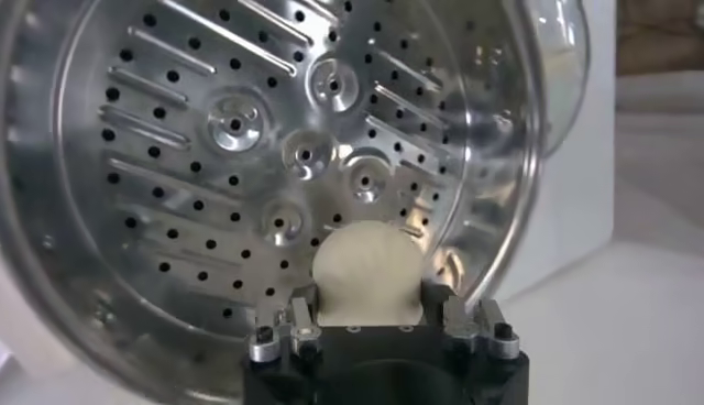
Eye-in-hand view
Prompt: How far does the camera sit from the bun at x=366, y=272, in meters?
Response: Around 0.220 m.

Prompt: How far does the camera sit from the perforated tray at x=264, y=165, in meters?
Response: Around 0.246 m.

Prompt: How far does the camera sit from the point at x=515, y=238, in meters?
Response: Around 0.264 m.

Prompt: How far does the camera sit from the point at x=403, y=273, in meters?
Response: Around 0.222 m.

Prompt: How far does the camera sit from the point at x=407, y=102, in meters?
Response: Around 0.280 m.

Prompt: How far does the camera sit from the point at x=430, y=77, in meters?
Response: Around 0.284 m.

